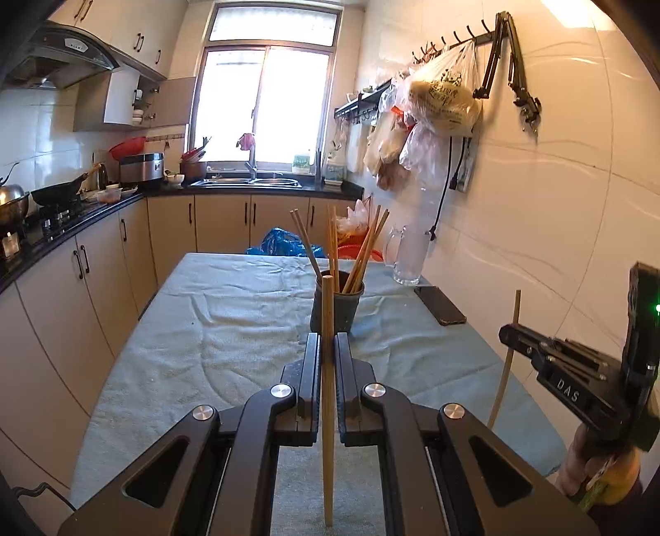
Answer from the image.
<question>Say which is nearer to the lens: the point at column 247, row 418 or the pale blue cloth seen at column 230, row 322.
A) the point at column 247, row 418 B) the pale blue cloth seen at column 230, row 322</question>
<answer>A) the point at column 247, row 418</answer>
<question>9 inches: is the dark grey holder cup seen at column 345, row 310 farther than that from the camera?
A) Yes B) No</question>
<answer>A) Yes</answer>
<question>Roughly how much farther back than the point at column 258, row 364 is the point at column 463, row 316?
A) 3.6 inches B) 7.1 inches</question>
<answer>B) 7.1 inches</answer>
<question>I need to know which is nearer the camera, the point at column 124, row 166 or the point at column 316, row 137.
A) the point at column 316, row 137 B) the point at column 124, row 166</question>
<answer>B) the point at column 124, row 166</answer>
